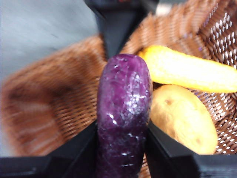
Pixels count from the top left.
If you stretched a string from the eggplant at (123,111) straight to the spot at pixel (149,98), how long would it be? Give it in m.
Estimated: 0.018 metres.

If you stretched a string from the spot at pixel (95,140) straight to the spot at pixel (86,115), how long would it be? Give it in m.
Estimated: 0.125 metres.

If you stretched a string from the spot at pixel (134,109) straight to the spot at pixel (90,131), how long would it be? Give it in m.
Estimated: 0.033 metres.

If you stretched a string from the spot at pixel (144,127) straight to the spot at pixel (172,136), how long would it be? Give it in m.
Estimated: 0.089 metres.

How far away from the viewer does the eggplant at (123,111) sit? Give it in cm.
It's roughly 9.1 centimetres from the lens.

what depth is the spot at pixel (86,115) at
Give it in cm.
Roughly 22.8 centimetres from the viewpoint.

